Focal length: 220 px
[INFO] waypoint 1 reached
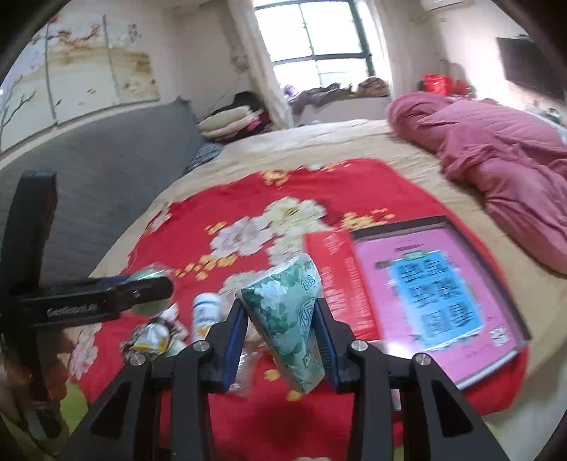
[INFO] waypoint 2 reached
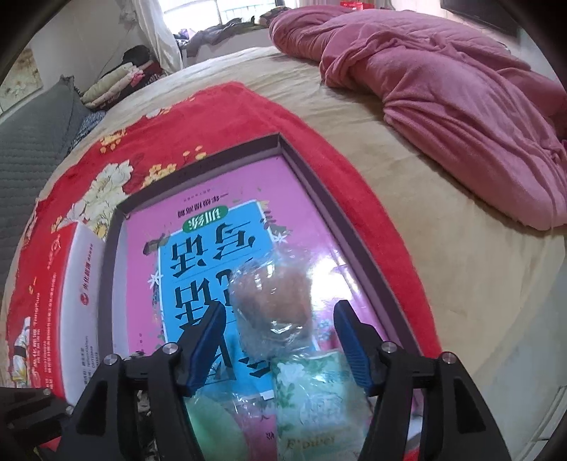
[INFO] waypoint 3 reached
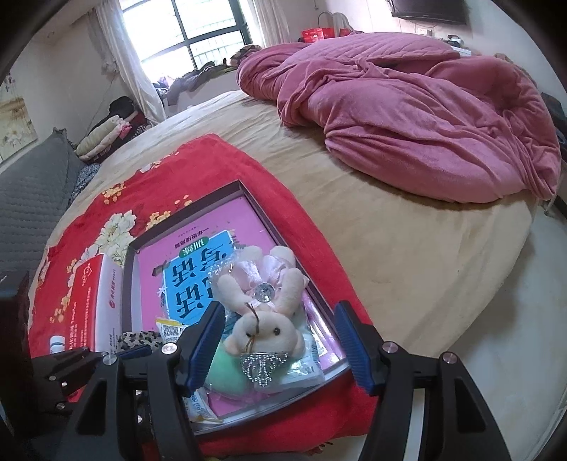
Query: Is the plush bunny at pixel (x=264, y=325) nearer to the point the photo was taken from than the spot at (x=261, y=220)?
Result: Yes.
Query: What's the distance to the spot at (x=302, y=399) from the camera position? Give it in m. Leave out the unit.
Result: 0.152
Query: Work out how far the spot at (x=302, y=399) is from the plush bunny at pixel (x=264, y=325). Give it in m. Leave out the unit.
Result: 0.083
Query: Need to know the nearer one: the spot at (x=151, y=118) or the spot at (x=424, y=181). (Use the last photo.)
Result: spot at (x=424, y=181)
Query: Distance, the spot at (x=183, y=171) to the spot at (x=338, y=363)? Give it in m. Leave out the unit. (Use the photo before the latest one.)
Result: 0.240
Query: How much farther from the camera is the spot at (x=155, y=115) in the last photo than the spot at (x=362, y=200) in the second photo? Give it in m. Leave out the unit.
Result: 1.541
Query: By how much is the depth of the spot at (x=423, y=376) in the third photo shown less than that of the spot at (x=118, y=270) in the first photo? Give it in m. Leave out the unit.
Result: 0.466
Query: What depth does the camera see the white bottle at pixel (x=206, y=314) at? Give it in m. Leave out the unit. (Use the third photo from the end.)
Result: 0.291
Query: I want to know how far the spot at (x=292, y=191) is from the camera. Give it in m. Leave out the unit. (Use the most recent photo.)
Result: 0.329
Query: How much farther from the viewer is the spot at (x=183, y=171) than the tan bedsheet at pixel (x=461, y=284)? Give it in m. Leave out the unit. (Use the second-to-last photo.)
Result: 0.081
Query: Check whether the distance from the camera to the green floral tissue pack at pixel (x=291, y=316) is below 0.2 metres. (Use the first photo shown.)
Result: Yes.
